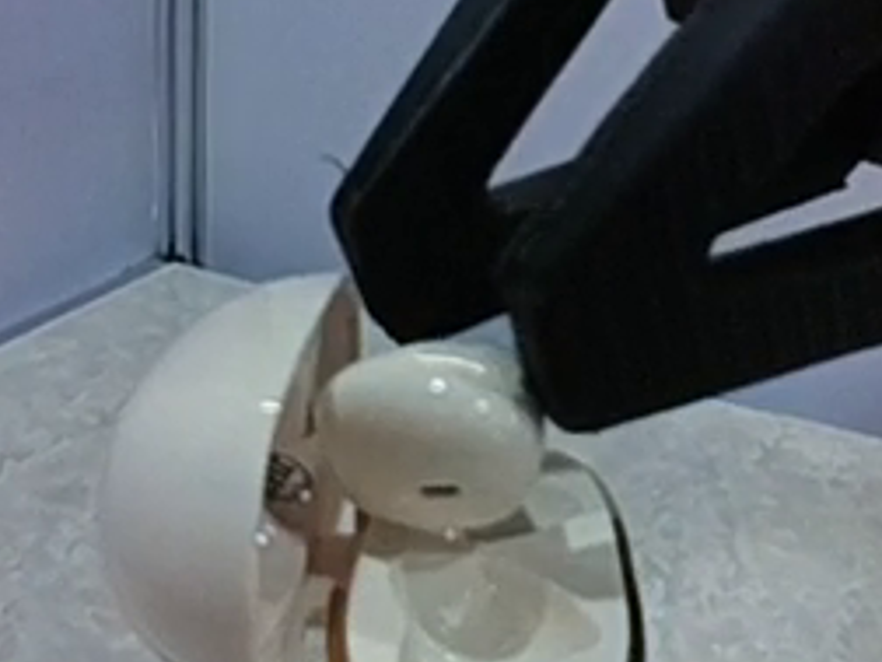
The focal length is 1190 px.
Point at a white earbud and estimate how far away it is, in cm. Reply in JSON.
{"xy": [425, 429], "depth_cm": 8.7}
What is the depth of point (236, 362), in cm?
8.8
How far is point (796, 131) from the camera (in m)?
0.09
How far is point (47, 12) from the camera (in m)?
0.82
